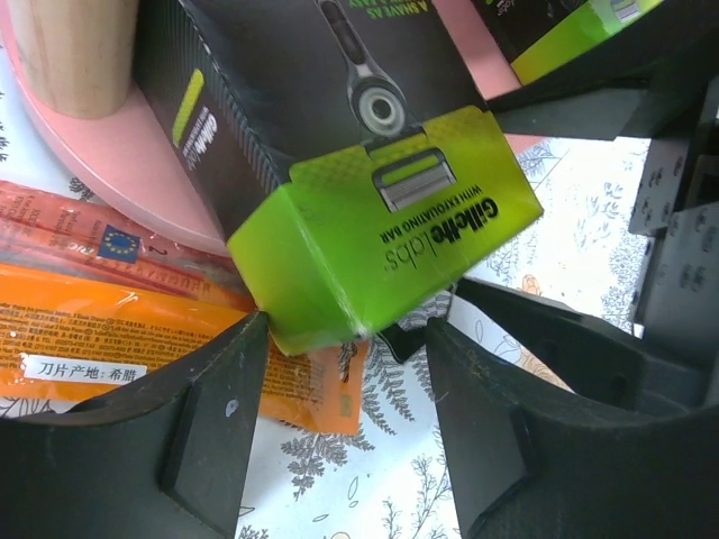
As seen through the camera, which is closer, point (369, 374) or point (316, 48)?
point (316, 48)

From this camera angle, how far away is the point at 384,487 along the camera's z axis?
0.194m

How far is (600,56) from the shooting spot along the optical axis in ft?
0.447

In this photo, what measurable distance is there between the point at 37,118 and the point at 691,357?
0.660 ft

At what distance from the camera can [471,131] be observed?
0.512 feet

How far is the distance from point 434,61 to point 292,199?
83mm

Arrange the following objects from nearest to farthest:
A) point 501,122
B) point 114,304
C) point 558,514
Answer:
point 558,514 < point 114,304 < point 501,122

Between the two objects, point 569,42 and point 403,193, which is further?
point 569,42

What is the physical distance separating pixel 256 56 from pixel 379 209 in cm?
5.4

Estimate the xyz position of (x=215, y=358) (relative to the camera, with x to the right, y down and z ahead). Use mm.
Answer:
(-31, 20, 101)

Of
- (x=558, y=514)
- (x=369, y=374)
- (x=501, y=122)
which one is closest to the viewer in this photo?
(x=558, y=514)

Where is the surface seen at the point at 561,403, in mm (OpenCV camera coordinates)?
(37, 23, 77)

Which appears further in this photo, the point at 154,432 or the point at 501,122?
the point at 501,122

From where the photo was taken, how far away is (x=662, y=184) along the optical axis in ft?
0.496

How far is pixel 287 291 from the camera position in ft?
0.422

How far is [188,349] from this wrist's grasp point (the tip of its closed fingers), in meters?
0.055

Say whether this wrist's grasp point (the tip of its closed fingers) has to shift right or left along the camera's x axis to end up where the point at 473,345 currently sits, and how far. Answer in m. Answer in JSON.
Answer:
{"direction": "right", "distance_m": 0.033}

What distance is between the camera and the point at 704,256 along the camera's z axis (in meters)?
0.109

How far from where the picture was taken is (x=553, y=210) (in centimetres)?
30.9

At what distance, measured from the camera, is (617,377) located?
0.366 feet

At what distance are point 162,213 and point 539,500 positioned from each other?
0.449 ft

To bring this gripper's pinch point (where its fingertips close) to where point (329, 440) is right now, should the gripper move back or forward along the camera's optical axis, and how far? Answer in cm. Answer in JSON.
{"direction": "forward", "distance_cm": 3.8}

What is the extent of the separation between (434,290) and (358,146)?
0.157ft

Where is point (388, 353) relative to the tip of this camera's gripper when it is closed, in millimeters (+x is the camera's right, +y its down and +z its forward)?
(19, 20, 64)

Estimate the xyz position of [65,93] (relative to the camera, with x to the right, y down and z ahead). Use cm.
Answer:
(-9.0, -5.7, 13.7)

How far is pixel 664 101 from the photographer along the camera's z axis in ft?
0.458

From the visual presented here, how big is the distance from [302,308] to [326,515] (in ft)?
0.340
